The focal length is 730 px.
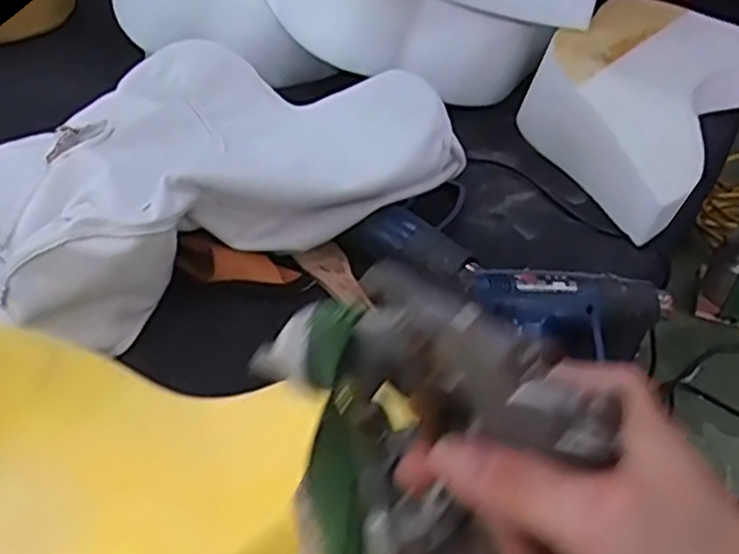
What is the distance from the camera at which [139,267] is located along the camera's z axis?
2.585ft

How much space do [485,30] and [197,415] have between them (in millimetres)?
887

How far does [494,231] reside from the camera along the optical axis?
981 millimetres

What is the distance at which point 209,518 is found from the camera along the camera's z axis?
0.539 metres

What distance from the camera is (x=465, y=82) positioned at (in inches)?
51.83

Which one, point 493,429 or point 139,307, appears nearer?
point 493,429

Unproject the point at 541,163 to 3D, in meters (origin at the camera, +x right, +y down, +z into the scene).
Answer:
(0.267, -0.177, 1.128)

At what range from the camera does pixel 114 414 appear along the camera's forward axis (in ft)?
1.870

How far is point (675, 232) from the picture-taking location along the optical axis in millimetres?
1524

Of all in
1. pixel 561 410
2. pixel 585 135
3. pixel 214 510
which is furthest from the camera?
pixel 585 135

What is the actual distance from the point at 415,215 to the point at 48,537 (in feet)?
1.799

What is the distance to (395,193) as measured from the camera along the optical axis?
92.7cm

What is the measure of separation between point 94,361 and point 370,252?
392mm

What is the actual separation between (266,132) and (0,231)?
0.376 metres

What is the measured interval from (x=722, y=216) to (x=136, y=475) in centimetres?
135.7

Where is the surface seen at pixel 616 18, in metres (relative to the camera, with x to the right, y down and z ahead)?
(0.431, -0.453, 1.270)

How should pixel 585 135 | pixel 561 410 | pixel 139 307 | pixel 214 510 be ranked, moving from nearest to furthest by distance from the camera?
pixel 561 410
pixel 214 510
pixel 139 307
pixel 585 135

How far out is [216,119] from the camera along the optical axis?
1.038 m

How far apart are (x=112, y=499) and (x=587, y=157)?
0.835 m

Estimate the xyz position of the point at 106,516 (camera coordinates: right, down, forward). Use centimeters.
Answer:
(-19.4, 17.6, 53.4)

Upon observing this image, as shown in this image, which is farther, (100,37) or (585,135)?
(100,37)

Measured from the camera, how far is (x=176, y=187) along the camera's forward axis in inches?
29.60

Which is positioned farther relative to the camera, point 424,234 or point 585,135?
point 585,135
